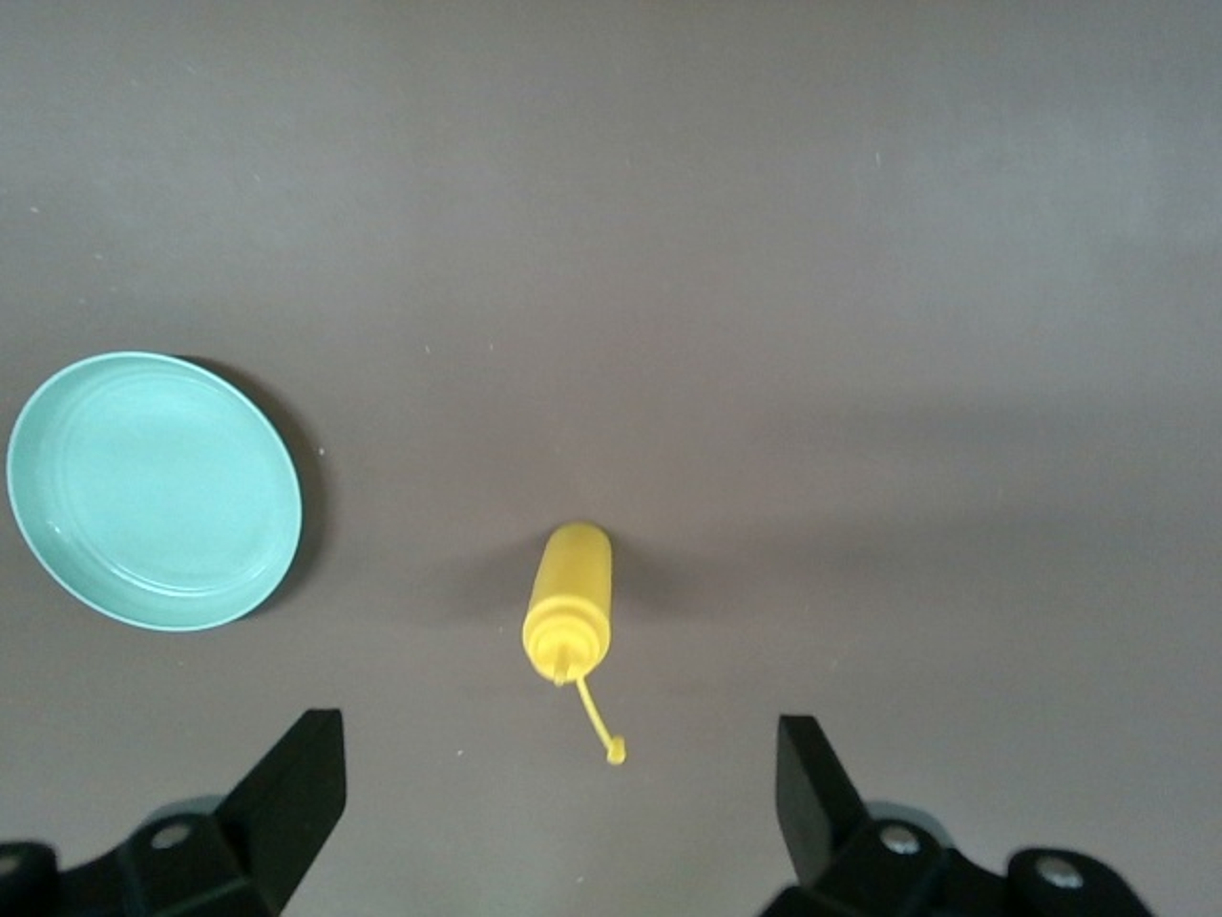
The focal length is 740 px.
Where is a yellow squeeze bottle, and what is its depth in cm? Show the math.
Pixel: (566, 629)
Opposite edges: (526, 647), (609, 642)
Size in the image = √((609 − 526)² + (647 − 642)²) = 83 px
Real size ≈ 4.5 cm
Depth = focal length × real size / size in the image = 740 × 4.5 / 83 = 40.1 cm
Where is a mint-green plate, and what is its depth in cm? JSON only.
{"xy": [155, 491], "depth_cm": 51.8}
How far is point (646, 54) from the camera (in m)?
0.451
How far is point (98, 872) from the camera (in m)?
0.103
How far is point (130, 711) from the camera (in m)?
0.569
